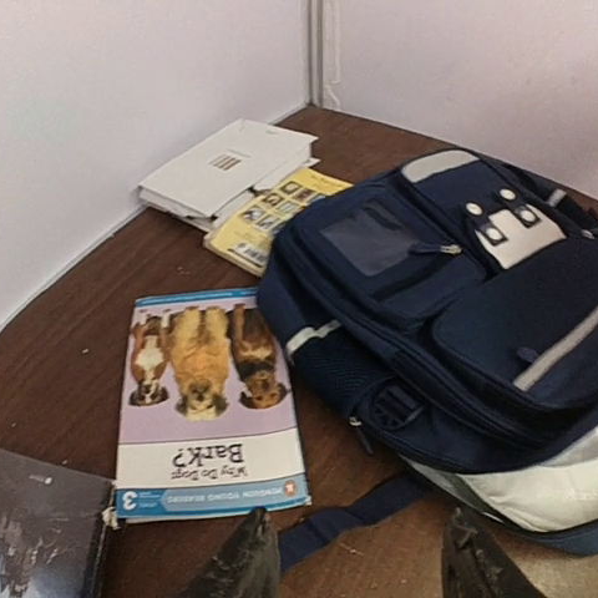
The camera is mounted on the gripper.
What about the dog picture book @ [208, 435], within 600 millimetres of the jaw tips?

Yep

pointing at the dark book @ [36, 535]: required horizontal and vertical move
Answer in mm.

That's 255 millimetres left and 171 millimetres down.

How should the jaws travel relative to themselves to get to the bag strap @ [315, 532], in mm?

32 millimetres left, 175 millimetres down and 123 millimetres forward.

Would the dark book @ [36, 535] remain out ahead of the end effector after it moves 30 millimetres forward?

Yep

